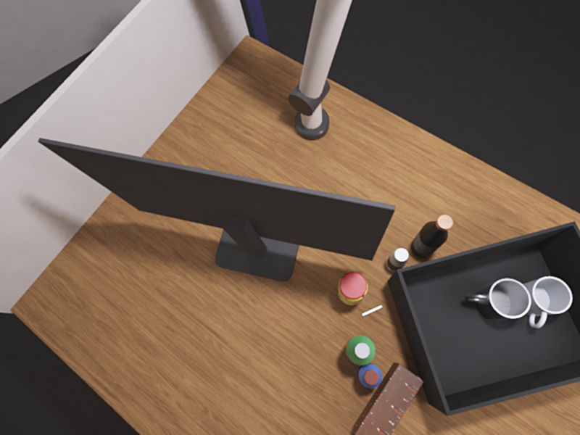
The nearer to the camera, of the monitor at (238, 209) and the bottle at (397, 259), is the monitor.
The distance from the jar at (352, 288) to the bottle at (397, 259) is 129 mm.
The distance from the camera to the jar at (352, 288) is 911 mm.
